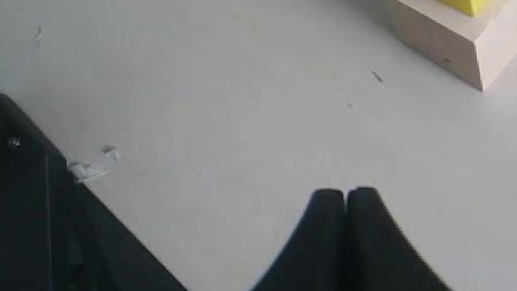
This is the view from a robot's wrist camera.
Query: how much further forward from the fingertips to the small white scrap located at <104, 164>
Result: 13.4 inches
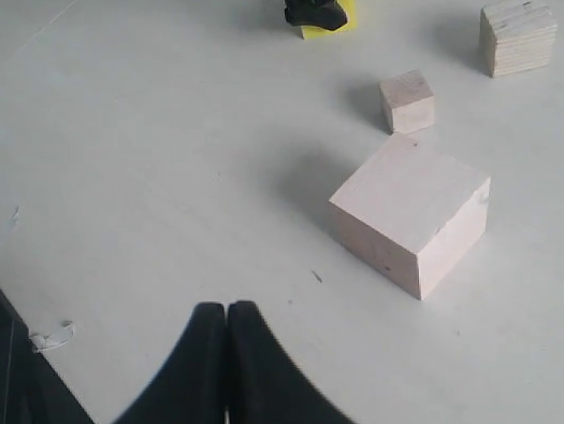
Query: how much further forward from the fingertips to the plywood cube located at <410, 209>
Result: 9.7 inches
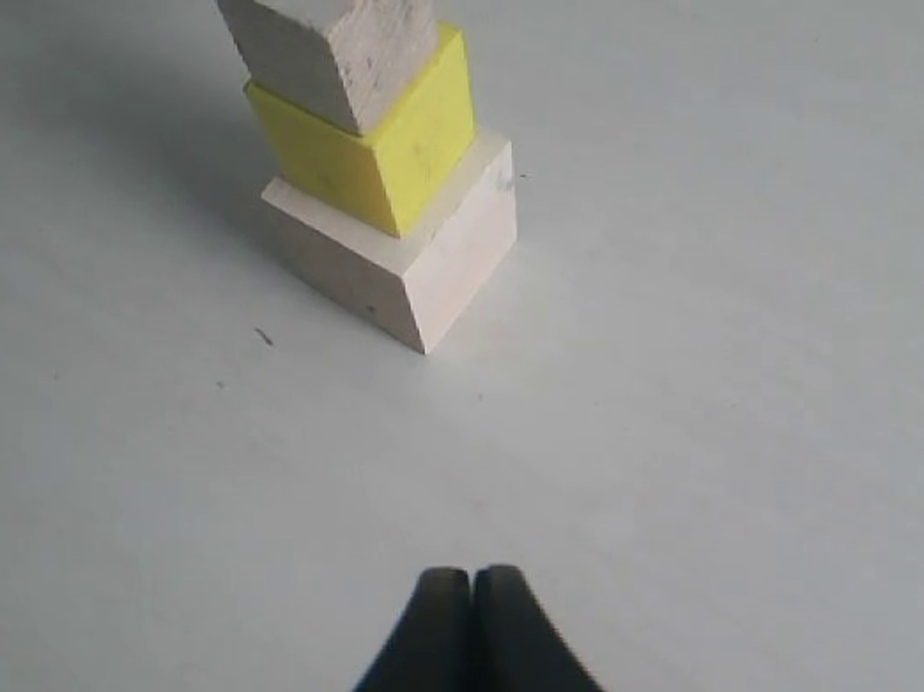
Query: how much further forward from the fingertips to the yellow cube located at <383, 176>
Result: 9.1 inches
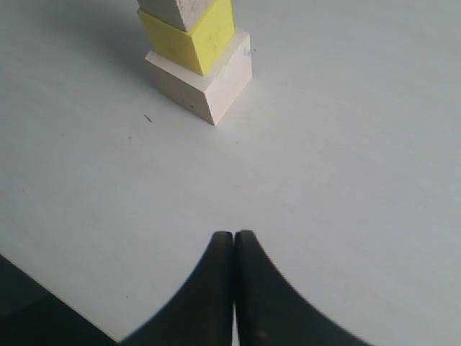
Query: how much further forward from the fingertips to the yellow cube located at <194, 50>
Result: 9.0 inches
